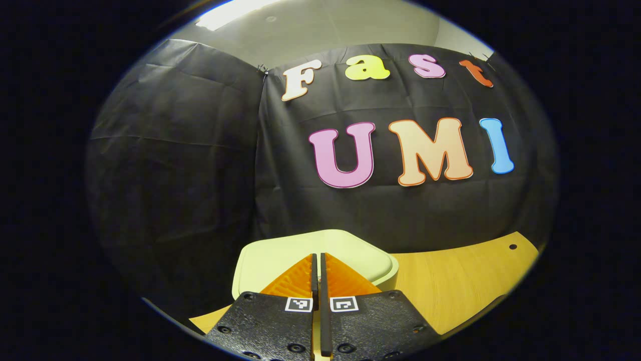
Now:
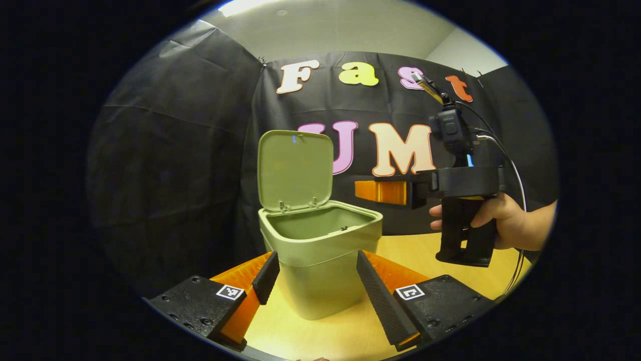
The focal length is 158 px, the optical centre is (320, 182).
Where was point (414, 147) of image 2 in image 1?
[445, 146]
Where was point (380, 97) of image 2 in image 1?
[396, 90]
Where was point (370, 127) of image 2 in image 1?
[390, 127]
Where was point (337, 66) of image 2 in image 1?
[341, 63]
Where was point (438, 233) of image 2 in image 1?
[475, 246]
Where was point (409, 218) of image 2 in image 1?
[443, 230]
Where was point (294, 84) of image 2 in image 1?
[298, 89]
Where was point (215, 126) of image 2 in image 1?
[217, 144]
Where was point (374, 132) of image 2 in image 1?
[395, 132]
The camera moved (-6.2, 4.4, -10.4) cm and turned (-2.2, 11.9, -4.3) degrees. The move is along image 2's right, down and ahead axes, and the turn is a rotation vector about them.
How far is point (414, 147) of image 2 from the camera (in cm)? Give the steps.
Same point in image 1: (445, 146)
Lens distortion: too large to triangulate
Depth by eye: about 66.0 cm
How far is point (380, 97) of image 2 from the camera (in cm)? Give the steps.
Same point in image 1: (396, 90)
Lens distortion: too large to triangulate
Depth by eye: about 68.7 cm
